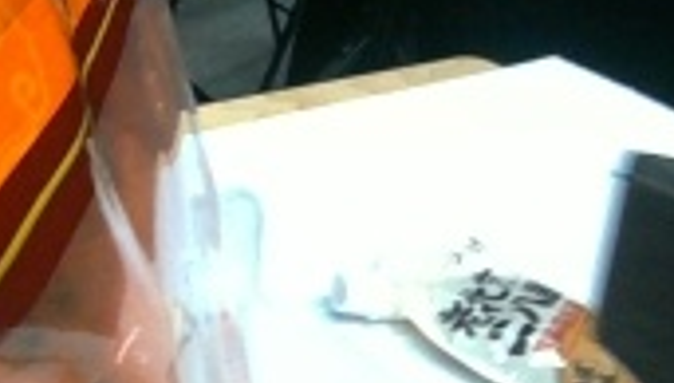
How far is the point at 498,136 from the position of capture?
0.555 meters

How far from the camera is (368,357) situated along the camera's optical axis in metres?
0.339

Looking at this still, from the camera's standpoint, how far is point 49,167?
0.213 feet

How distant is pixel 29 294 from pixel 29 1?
0.97 inches

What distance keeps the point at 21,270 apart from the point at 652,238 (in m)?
0.060

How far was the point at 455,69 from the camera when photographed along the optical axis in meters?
0.692

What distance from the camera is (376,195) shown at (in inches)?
17.77

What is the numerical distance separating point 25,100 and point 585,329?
32.5 centimetres

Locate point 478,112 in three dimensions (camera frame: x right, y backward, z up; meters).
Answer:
(0.088, -0.582, 0.052)

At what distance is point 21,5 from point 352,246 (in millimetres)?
343

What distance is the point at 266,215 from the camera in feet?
1.338

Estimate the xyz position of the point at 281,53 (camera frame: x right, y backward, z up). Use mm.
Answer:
(-119, -1764, 284)

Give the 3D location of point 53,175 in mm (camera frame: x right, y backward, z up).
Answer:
(-23, -65, 1)

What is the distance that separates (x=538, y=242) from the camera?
0.449m

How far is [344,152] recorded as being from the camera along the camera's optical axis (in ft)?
1.600

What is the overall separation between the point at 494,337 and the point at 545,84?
1.128 ft

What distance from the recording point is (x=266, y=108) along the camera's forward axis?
0.550 metres
